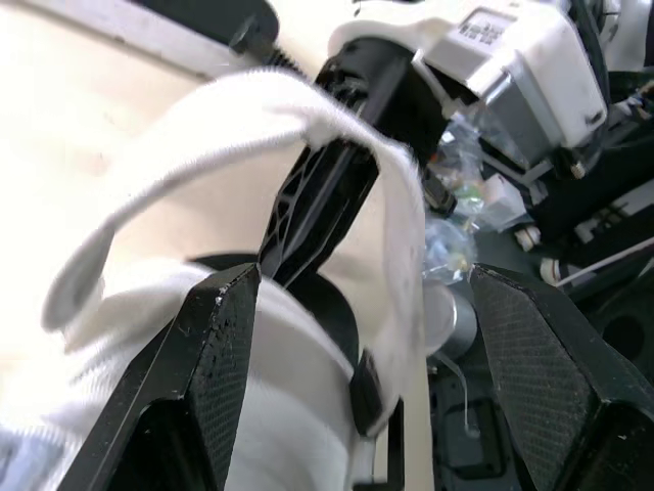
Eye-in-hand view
Prompt: I wonder if the surface at (421, 438) is further away from the camera than the surface at (185, 307).
Response: Yes

Prompt: I wonder if the surface at (106, 21) is further away from the camera than the surface at (235, 381).
Response: Yes

Prompt: I wonder if the surface at (441, 434) is further away from the camera than the surface at (276, 223).
Response: Yes

Prompt: Find out if the surface at (462, 419) is farther than 0.2 metres from the camera
Response: Yes

